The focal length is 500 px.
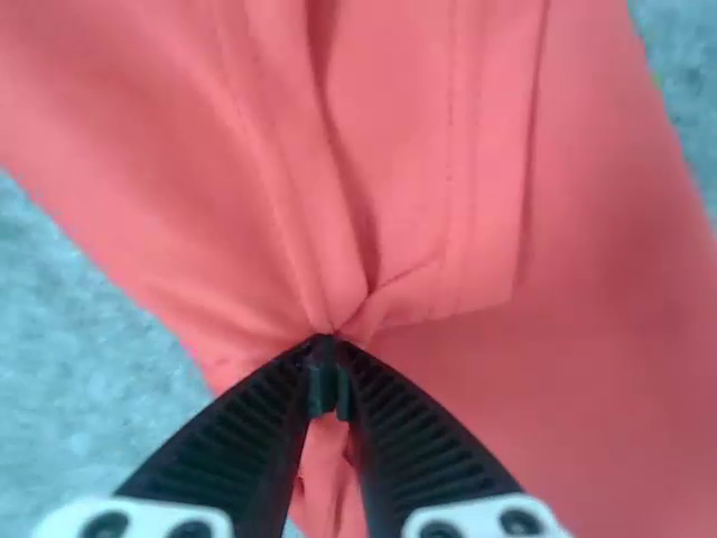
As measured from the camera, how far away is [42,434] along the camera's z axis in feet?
0.47

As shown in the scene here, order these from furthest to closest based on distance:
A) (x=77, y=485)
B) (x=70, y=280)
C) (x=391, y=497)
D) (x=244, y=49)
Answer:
(x=77, y=485)
(x=70, y=280)
(x=244, y=49)
(x=391, y=497)

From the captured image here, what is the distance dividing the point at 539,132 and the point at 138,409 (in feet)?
0.41

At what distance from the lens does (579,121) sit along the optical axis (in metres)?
0.11

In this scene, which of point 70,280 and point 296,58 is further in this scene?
point 70,280

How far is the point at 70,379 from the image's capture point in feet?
0.45

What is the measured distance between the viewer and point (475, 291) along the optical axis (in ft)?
0.40

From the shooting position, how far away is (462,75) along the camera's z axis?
10.6 cm

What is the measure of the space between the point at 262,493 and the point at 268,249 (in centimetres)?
5.6

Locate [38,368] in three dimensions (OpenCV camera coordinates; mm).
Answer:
(-89, 26, 136)

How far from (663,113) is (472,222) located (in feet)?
0.16

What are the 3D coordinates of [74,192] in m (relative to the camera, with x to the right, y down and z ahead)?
(-0.065, -0.017, 0.111)

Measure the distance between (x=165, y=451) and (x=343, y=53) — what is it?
83mm

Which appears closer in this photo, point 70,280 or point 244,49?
point 244,49

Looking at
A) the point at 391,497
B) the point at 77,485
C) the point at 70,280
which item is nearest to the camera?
the point at 391,497

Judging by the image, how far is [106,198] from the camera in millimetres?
111

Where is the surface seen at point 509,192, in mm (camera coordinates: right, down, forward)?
(32, -17, 114)

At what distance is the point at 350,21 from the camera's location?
10.1 cm

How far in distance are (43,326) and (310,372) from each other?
0.07 metres

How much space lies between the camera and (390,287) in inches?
4.82

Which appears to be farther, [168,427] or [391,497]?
[168,427]

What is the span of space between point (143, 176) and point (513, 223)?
83 mm

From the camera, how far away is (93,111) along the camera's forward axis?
104 mm
